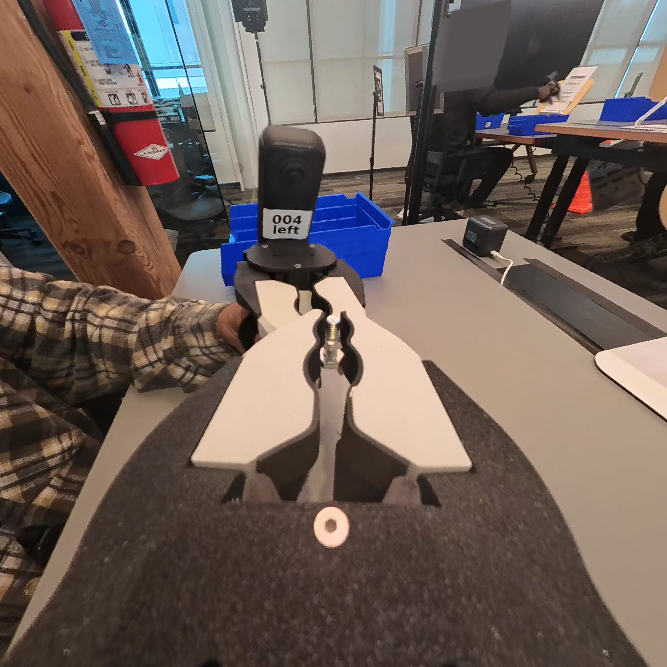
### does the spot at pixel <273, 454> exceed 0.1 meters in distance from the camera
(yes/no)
No.

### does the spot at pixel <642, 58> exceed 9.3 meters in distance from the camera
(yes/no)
No.

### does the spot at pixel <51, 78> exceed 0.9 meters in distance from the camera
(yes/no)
No.

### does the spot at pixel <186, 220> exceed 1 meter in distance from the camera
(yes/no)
Yes.

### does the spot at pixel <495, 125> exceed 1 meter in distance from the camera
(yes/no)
Yes.

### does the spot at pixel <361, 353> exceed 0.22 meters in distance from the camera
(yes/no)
No.

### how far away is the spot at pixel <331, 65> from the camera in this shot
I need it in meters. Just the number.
4.1

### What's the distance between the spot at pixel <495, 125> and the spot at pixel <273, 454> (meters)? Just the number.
3.2

